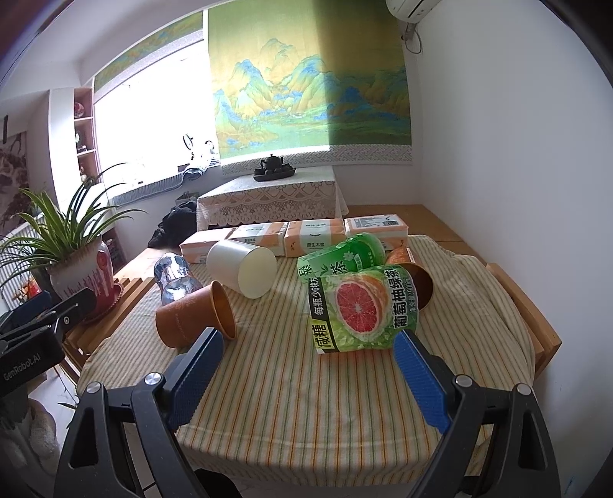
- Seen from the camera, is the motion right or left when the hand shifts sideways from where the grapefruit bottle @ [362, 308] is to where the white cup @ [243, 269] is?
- left
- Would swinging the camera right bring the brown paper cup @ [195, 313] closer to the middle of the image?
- no
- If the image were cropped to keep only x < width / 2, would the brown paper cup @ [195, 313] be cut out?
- no
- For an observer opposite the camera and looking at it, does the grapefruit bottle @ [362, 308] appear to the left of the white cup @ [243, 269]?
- yes
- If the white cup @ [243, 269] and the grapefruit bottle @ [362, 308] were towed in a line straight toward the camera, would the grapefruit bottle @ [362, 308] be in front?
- yes
